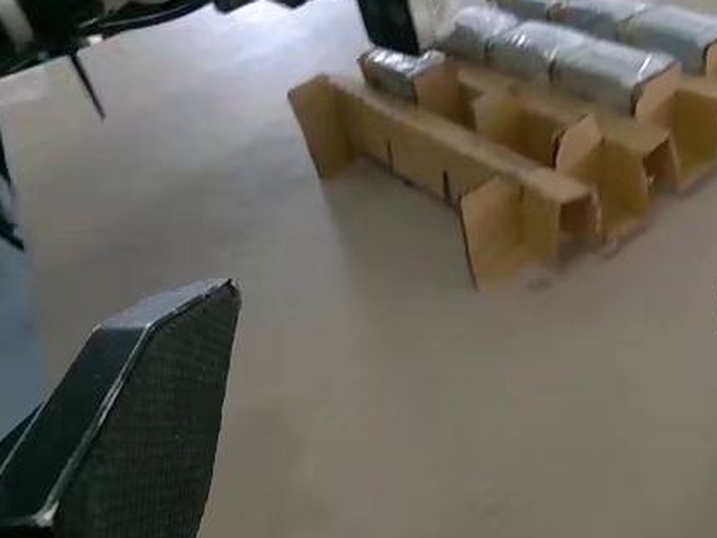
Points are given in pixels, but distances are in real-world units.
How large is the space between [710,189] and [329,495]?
0.211 m

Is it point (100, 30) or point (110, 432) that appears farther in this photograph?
point (100, 30)

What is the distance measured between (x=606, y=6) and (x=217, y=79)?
1.005 feet

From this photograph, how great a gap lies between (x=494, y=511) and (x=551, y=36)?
22.8 centimetres

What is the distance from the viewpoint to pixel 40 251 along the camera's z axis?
1.294 feet

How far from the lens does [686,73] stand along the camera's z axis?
0.296 m

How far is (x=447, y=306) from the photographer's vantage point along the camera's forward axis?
0.915 feet

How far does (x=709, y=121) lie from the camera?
0.281 m

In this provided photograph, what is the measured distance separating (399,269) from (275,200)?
0.101 meters

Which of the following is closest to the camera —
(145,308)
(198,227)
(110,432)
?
(110,432)

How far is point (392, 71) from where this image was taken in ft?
1.118

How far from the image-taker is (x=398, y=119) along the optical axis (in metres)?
0.324

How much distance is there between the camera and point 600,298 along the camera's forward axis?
0.259m

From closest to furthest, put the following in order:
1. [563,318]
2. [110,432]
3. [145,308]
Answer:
1. [110,432]
2. [145,308]
3. [563,318]

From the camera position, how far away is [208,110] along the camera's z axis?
0.487 metres

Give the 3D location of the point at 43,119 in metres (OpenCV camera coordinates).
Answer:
(-0.250, -0.120, 0.556)

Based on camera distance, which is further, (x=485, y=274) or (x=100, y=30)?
(x=100, y=30)

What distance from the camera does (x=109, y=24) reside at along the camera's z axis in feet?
1.275

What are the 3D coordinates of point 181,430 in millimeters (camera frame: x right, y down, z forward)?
(-20, 19, 80)

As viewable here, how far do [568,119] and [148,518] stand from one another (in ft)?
0.854

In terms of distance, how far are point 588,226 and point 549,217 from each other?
0.025m

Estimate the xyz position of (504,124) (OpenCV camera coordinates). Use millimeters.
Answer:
(67, -66, 306)

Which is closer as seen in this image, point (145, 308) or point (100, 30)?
point (145, 308)
